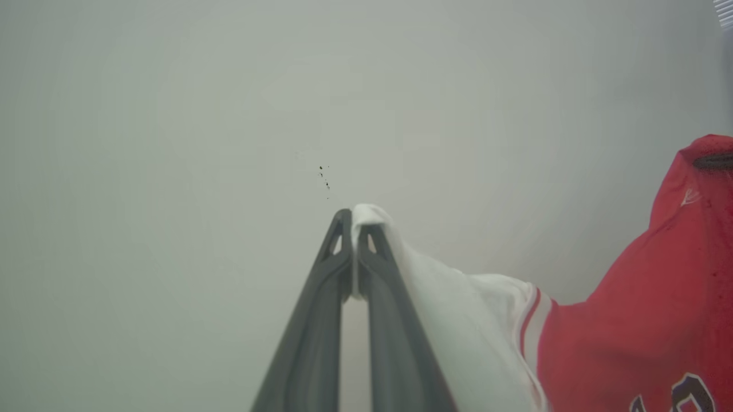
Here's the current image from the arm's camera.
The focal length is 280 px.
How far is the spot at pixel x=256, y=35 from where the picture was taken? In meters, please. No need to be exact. 0.42m or so.
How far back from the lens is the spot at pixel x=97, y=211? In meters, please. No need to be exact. Around 0.36m.
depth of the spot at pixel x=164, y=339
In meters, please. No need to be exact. Looks like 0.35m.
